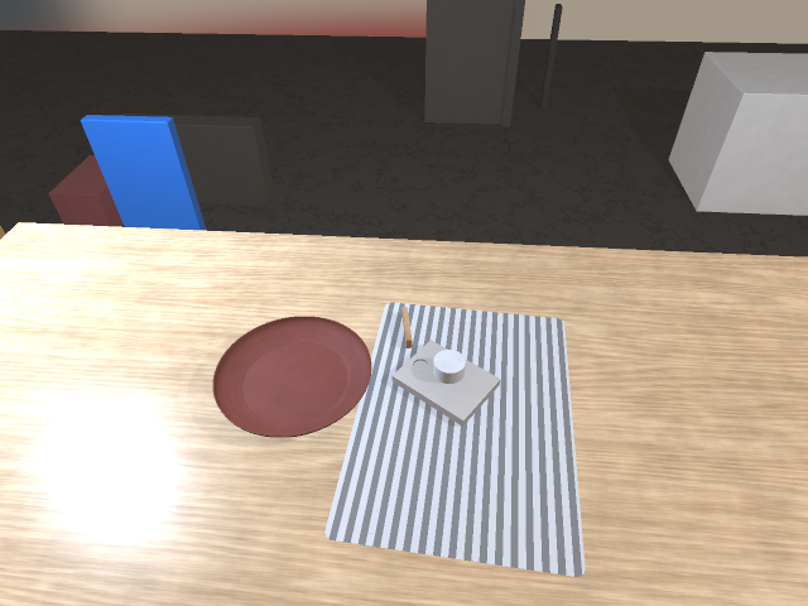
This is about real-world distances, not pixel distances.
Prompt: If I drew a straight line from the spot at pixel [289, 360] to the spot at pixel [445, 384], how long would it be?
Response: about 9.8 inches

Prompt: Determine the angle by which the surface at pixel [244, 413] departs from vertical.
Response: about 70°

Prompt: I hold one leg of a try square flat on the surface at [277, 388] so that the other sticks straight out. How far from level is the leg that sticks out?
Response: about 90°

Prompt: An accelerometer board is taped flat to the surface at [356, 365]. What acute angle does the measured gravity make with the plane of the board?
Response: about 67°

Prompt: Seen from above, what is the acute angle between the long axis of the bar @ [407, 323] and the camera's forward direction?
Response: about 5°

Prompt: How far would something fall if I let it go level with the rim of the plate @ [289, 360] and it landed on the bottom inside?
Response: about 0.9 inches

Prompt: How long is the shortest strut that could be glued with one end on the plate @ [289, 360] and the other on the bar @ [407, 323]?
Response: about 2.6 inches

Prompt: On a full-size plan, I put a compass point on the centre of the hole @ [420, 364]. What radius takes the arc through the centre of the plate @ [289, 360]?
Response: about 7.5 inches

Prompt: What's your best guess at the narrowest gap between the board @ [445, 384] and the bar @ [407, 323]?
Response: about 0.8 inches

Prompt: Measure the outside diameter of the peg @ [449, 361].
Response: about 1.9 inches

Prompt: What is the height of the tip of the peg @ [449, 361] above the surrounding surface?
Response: about 1.0 inches

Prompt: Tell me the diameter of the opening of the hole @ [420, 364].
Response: about 0.9 inches

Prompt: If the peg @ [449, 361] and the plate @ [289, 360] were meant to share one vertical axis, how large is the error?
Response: about 9.2 inches

